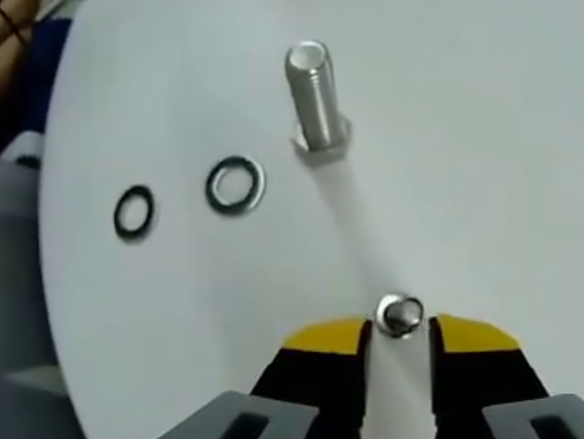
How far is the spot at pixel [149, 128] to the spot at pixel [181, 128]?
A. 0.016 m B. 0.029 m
B.
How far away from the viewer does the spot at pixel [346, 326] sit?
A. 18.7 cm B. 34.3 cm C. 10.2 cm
C.
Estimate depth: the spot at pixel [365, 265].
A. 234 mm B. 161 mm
B.
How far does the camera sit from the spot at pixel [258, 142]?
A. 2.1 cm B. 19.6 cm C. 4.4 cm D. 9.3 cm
B.
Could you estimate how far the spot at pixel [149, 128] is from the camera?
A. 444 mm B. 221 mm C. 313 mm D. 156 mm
B.
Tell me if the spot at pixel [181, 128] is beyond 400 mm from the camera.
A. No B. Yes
A.
